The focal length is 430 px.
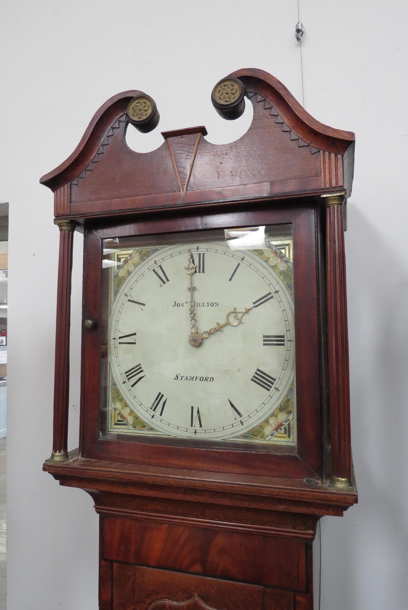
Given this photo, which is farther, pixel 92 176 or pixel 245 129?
pixel 245 129

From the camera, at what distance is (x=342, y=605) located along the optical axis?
3.68 feet

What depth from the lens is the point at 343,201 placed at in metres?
0.72

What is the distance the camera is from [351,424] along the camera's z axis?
114cm

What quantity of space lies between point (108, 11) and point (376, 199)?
3.56 ft

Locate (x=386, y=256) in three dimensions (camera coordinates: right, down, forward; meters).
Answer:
(0.49, -0.13, 1.14)

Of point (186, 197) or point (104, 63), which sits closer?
point (186, 197)

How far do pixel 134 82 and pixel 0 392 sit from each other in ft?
6.49

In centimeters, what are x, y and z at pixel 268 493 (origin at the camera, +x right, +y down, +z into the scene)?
(11, 31, 70)

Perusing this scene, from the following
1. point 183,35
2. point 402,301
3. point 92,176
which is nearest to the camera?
point 92,176

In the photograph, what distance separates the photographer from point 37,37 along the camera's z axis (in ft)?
4.86

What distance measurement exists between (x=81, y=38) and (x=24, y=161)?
1.50 ft

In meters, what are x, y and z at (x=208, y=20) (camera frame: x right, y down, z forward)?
(0.01, -0.88, 1.31)

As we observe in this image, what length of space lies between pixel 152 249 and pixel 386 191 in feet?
2.29

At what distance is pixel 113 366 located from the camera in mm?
845

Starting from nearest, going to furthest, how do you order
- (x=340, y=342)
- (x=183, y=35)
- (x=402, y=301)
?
1. (x=340, y=342)
2. (x=402, y=301)
3. (x=183, y=35)

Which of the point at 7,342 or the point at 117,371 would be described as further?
the point at 7,342

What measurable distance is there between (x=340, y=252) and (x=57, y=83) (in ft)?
4.01

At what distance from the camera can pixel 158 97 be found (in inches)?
52.9

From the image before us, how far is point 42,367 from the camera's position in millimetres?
1400

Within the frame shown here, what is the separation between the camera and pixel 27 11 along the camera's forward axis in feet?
4.92

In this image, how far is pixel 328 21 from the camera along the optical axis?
47.3 inches

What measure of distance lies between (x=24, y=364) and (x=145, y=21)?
1191mm
